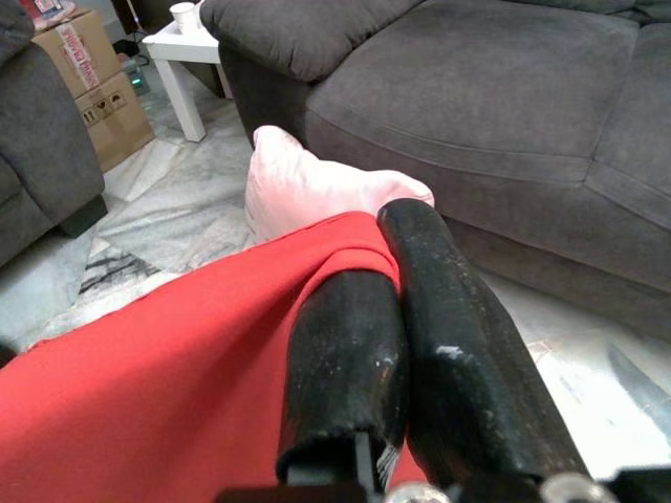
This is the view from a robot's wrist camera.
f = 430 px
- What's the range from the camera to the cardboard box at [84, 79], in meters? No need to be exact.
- Looks like 1.18 m.
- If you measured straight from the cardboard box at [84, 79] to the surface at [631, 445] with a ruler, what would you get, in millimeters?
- ~1521 mm
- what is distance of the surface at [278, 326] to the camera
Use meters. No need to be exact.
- Estimated at 0.08 m.
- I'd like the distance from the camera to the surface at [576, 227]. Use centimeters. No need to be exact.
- 65 cm, roughly.
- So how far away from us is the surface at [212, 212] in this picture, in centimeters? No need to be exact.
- About 117 cm.
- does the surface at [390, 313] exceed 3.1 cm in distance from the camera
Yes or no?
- yes
